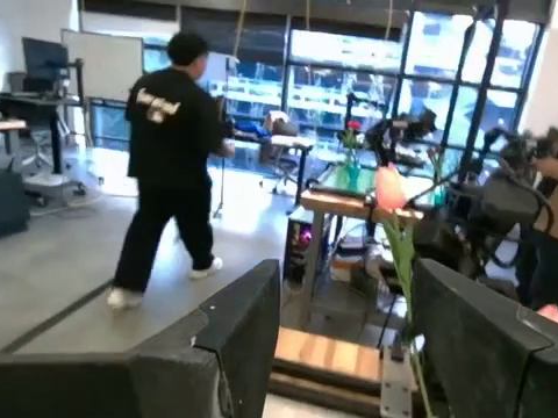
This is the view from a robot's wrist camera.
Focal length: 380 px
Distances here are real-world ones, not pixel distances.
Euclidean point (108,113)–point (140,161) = 3820 millimetres
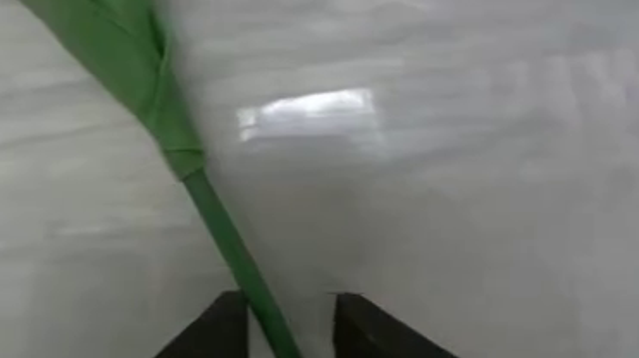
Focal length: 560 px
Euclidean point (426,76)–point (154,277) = 71 millimetres
